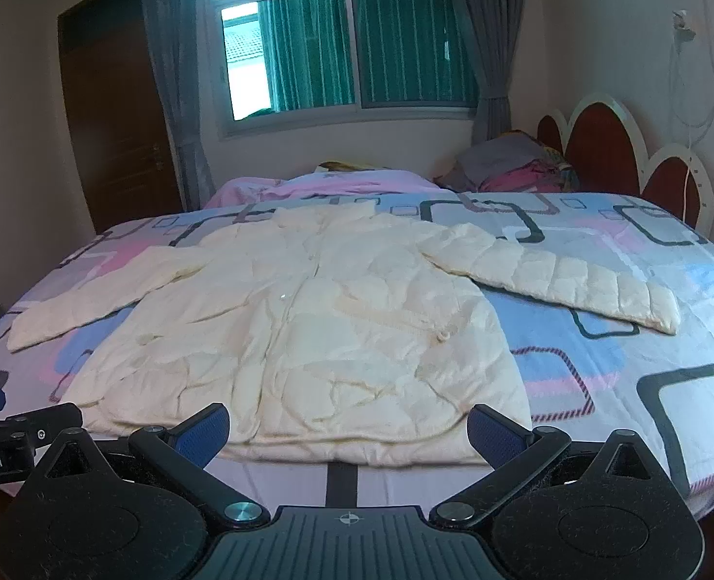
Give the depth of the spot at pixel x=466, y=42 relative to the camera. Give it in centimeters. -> 167.4 centimeters
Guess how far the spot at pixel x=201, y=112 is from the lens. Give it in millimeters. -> 1856 millimeters
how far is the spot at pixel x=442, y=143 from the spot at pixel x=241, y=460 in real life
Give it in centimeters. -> 212.1 centimeters
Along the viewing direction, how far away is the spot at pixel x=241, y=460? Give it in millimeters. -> 277 millimeters
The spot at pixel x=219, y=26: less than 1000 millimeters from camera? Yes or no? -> No
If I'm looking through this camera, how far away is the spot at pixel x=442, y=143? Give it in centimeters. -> 202.4 centimeters
